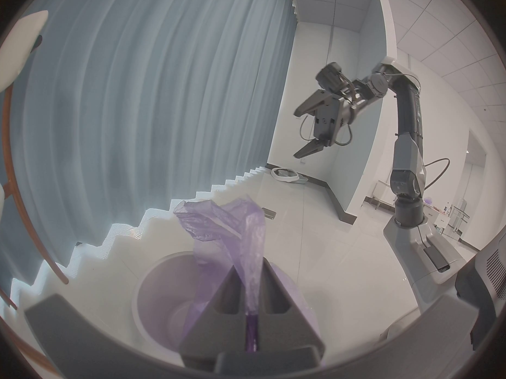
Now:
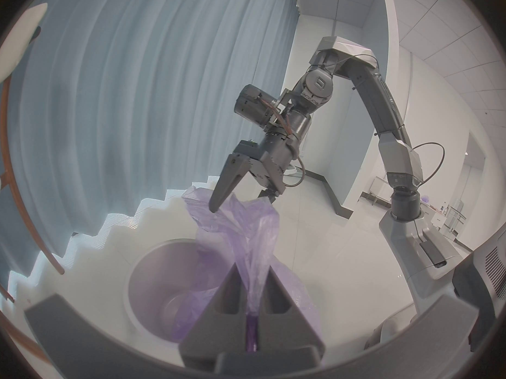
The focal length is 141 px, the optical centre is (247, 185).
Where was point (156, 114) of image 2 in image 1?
[160, 125]
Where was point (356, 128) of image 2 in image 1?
[357, 133]
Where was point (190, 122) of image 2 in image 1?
[194, 133]
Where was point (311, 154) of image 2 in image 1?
[315, 160]
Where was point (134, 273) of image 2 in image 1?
[142, 285]
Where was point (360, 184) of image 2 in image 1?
[363, 188]
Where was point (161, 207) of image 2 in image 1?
[165, 217]
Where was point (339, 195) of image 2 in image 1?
[343, 201]
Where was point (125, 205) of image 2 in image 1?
[130, 215]
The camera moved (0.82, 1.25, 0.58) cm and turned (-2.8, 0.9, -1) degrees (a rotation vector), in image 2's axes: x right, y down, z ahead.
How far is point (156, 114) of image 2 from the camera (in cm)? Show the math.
Same point in image 1: (160, 125)
Lens distortion: too large to triangulate
Estimated depth ≈ 52.4 cm
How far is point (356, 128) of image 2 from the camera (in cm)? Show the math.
Same point in image 1: (357, 133)
Lens distortion: too large to triangulate
Estimated depth ≈ 120.6 cm
